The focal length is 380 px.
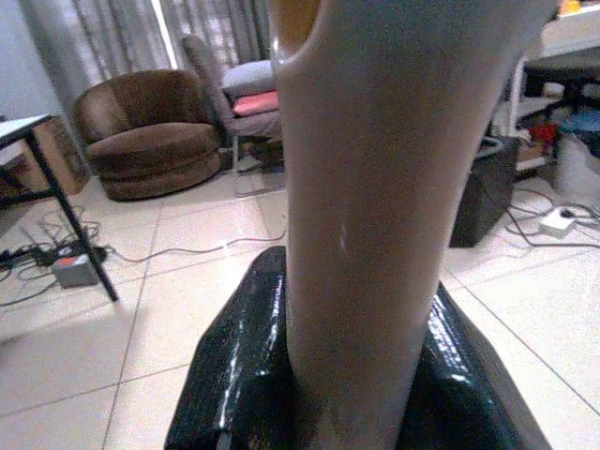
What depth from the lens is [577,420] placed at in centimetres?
77.9

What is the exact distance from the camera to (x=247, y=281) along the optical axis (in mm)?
76

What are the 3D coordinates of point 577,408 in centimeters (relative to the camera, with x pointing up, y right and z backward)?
(-38.2, 57.8, -79.8)

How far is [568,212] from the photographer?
4.268ft

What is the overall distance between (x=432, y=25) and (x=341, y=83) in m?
0.012

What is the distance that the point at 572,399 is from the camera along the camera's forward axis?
0.815m

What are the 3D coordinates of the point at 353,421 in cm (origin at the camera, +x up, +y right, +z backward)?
(-3.0, 0.8, -5.8)

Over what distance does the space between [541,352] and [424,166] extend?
1075mm

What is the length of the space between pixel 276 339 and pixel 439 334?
2.6 cm

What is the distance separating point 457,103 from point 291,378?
4.5 cm

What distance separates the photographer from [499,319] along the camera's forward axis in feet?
3.331

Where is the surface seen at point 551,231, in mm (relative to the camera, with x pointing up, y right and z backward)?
(-17, 842, -1281)

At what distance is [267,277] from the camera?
6.9 cm

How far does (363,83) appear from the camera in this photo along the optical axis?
0.153 ft

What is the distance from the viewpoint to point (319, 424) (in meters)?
0.060

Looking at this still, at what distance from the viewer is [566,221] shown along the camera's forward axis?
1287 mm
